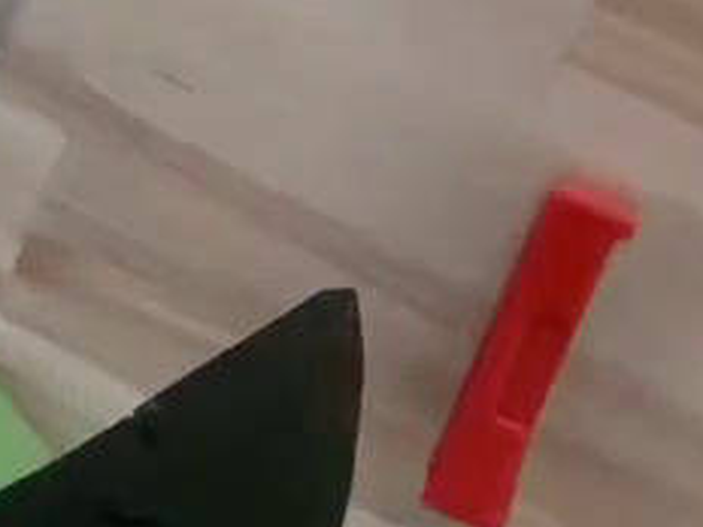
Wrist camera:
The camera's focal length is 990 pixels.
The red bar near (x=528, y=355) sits 16.5 centimetres from the camera.
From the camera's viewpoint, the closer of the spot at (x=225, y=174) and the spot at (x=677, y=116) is the spot at (x=677, y=116).
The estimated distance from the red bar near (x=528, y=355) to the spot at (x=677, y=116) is 5.8 centimetres.
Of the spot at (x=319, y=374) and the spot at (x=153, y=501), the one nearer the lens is the spot at (x=153, y=501).
